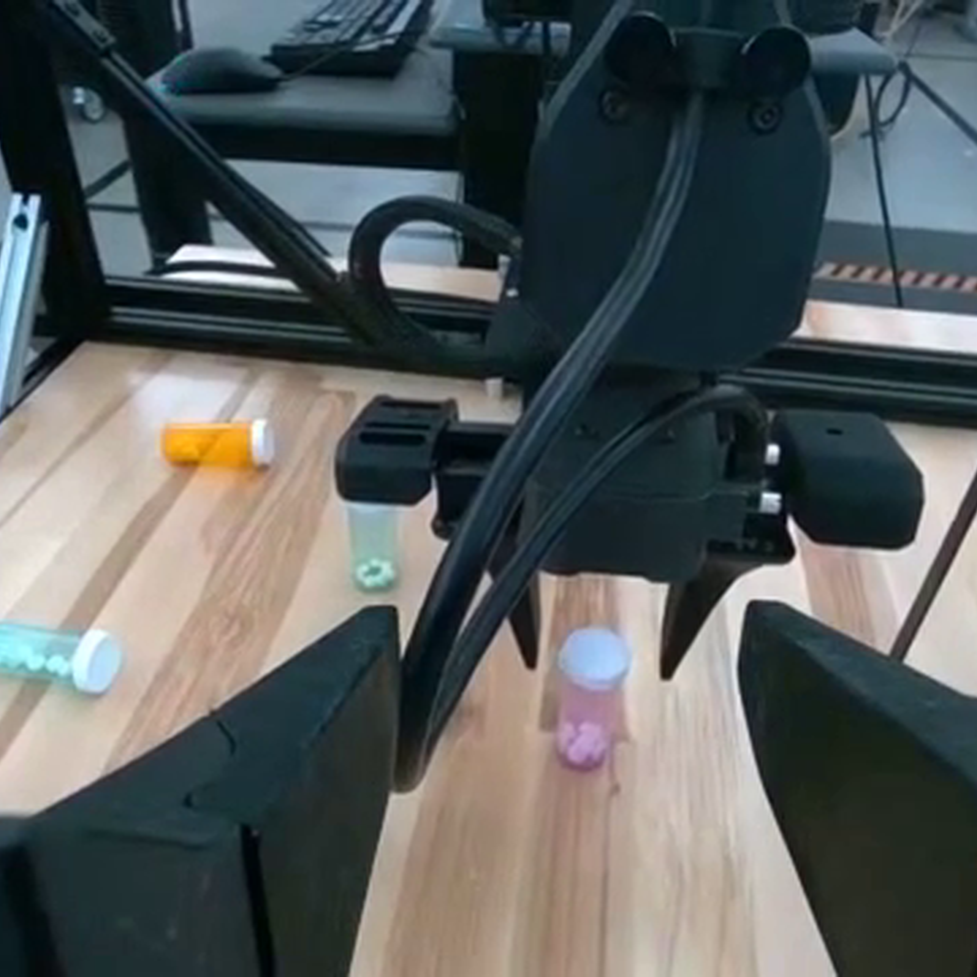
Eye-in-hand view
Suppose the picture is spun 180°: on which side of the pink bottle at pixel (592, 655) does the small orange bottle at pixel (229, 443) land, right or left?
right

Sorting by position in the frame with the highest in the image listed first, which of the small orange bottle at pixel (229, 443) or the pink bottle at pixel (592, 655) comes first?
the small orange bottle

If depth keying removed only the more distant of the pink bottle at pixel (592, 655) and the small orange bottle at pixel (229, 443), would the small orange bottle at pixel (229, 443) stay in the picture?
no

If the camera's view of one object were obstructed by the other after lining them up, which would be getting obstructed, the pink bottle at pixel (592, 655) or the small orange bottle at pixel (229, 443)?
the small orange bottle

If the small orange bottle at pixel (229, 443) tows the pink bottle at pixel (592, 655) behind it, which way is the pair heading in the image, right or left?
left

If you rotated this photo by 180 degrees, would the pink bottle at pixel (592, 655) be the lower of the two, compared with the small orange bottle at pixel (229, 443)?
no

